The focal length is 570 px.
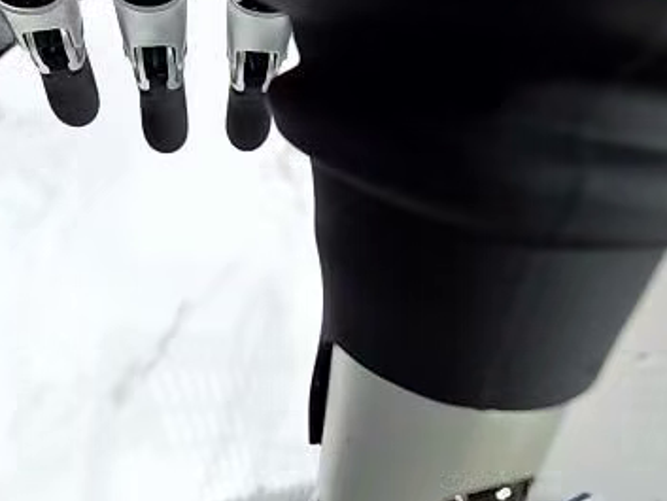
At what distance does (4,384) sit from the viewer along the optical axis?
10.79 inches

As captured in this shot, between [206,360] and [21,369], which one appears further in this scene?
[206,360]

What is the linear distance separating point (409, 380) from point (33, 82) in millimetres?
293

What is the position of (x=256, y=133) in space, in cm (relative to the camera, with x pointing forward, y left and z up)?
(17.8, 2.5, 3.7)

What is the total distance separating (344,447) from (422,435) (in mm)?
11

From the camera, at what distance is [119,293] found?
330mm

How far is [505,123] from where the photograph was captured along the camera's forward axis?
51mm

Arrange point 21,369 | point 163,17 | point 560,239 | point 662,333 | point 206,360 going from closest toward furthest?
point 560,239 < point 163,17 < point 21,369 < point 206,360 < point 662,333

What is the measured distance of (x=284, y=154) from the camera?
0.452m

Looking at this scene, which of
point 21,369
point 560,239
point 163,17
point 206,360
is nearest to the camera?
point 560,239

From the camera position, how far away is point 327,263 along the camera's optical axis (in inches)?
2.66

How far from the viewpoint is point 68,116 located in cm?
16.9

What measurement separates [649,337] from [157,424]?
61.0cm

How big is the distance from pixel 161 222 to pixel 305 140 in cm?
31.3

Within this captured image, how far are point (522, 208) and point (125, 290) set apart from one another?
316 millimetres

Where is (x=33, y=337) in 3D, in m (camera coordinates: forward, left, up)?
(0.286, 0.158, -0.046)

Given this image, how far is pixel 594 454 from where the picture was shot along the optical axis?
0.788 m

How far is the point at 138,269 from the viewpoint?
340 mm

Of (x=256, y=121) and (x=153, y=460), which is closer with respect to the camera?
(x=256, y=121)

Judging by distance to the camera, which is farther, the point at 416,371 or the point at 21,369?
the point at 21,369

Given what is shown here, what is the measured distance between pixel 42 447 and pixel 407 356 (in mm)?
295

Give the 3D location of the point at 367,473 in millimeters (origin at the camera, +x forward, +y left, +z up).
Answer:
(71, -4, -27)

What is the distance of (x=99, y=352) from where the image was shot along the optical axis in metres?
0.319
